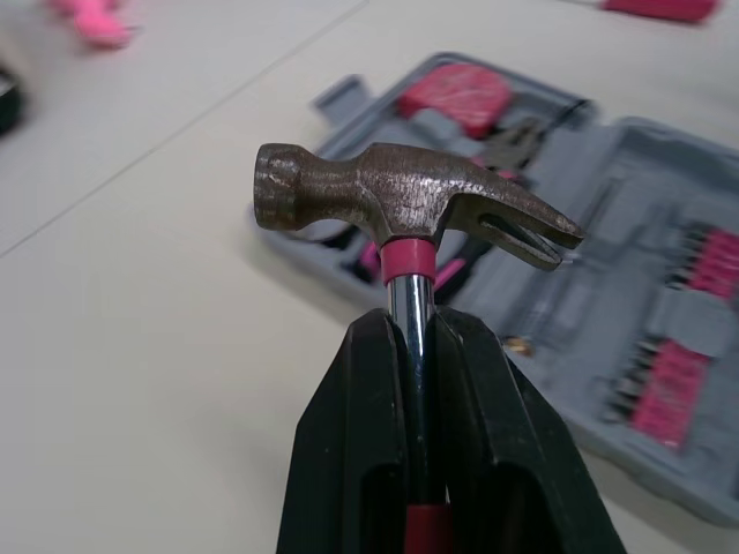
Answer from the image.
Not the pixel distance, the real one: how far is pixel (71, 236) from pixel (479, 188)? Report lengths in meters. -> About 0.245 m.
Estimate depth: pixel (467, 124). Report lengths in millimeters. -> About 270 mm.
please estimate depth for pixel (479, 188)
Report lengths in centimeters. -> About 10.4 cm.
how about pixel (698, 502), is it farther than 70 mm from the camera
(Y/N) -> Y.
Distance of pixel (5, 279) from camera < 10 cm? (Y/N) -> N.
